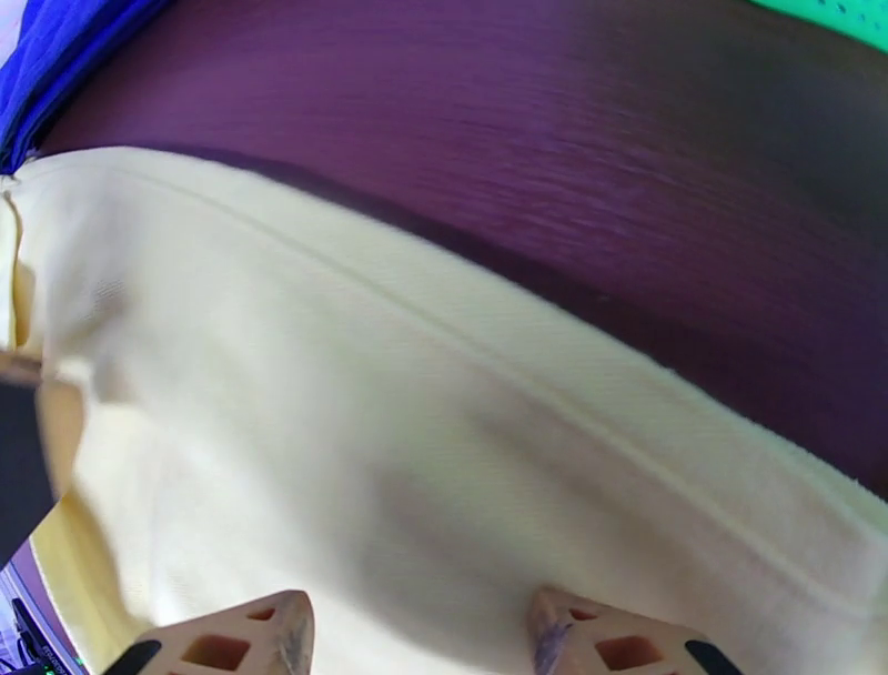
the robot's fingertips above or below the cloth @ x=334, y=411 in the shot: below
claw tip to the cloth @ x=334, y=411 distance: 4.9 cm
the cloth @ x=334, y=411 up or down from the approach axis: up
